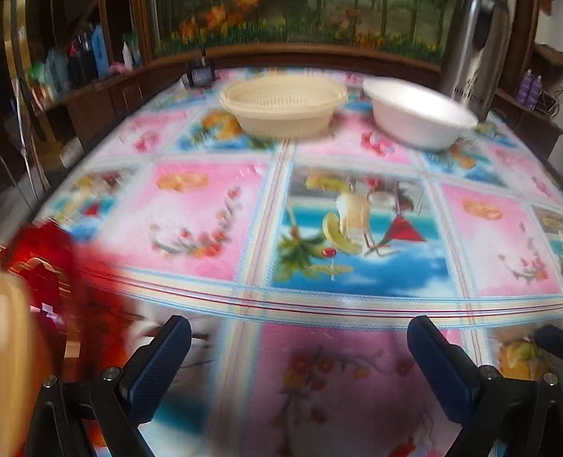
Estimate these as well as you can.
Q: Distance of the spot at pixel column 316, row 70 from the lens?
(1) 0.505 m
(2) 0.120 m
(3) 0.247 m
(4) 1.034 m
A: 1
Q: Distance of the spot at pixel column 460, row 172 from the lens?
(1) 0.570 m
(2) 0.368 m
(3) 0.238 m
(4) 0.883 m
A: 3
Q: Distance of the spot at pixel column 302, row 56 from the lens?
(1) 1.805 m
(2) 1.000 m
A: 2
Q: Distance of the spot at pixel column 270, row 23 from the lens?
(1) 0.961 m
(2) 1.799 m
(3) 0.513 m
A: 1
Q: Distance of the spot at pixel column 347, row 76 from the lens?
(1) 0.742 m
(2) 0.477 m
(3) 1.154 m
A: 2
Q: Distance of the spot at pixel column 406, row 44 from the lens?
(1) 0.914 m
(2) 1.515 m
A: 1
